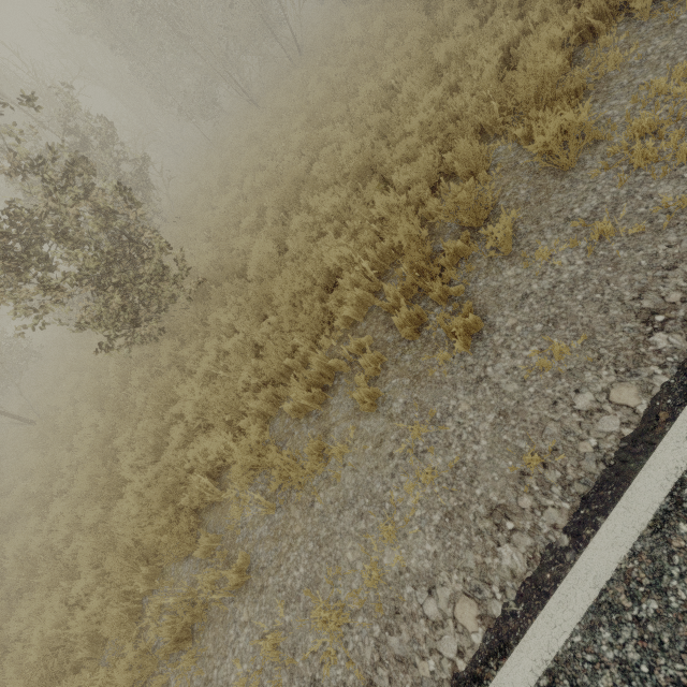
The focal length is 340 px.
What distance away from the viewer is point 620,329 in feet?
9.30

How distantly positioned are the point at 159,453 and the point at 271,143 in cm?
1070

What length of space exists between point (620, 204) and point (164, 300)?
318 inches

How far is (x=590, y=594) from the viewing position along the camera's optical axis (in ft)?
6.82

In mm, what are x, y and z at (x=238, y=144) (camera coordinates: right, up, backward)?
(-4858, 9243, -15945)

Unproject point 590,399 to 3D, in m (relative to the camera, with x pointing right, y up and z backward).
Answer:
(1.95, -0.44, -2.71)

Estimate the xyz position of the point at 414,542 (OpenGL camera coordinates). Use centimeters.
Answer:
(62, -172, -297)

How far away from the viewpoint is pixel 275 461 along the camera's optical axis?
370cm

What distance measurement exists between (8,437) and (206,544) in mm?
15047

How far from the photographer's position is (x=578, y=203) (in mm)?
3697

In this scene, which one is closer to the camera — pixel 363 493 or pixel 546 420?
pixel 546 420

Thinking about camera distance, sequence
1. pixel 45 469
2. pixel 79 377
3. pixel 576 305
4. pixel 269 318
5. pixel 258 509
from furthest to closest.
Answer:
pixel 79 377 → pixel 45 469 → pixel 269 318 → pixel 258 509 → pixel 576 305

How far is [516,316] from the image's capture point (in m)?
3.47

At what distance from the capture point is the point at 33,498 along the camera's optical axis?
884 cm

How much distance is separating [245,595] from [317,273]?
4540mm

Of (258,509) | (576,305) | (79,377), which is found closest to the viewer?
(576,305)

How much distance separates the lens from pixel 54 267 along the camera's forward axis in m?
6.25

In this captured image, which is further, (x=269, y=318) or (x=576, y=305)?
(x=269, y=318)

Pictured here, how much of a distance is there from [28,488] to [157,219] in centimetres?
1416

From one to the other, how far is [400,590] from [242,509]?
7.75 ft

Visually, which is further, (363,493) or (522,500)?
(363,493)

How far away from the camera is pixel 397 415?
372 centimetres

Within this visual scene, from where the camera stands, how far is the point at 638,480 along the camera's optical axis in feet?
7.27
